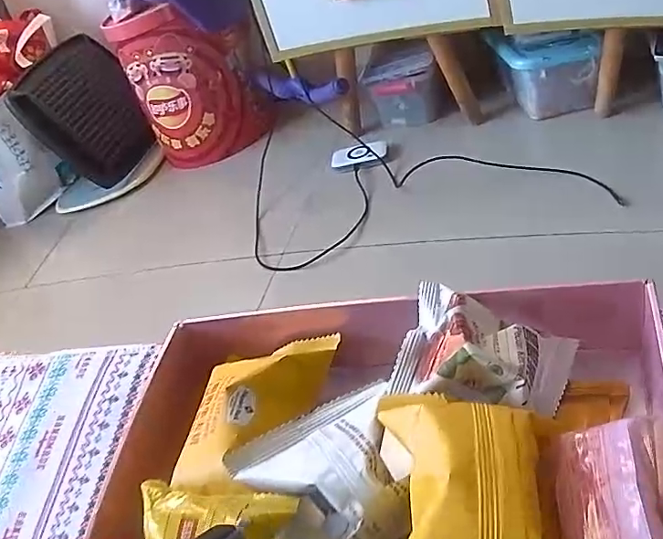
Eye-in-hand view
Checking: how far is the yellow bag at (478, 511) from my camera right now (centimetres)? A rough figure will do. 19
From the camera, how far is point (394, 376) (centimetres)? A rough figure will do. 28
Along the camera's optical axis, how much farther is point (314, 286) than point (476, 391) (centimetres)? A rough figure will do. 70
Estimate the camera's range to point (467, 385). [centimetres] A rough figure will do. 27
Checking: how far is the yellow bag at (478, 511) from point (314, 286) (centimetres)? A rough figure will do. 78
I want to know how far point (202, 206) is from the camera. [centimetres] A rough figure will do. 125
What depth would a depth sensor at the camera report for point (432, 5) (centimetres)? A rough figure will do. 102
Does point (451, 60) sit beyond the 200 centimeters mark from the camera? nope
